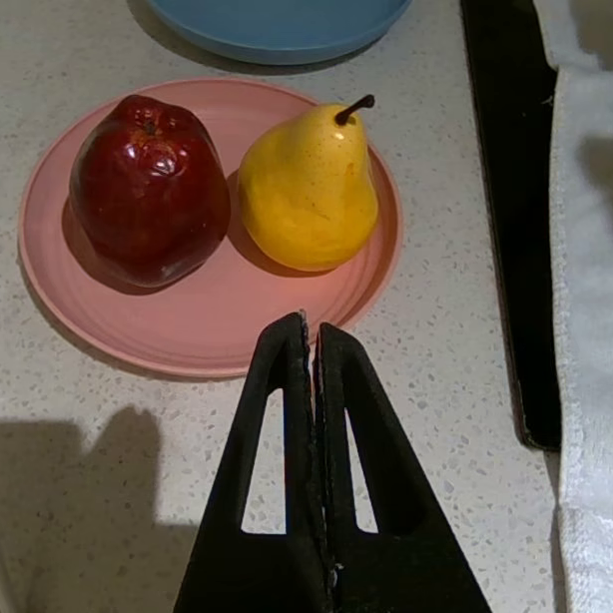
the red apple seen at <147, 178> aperture needed (centimetres) = 6.7
farther item, the pink plate seen at <183, 330> vs the red apple seen at <147, 178> = pink plate
the yellow pear seen at <306, 193> width estimate (centimetres) = 6.3
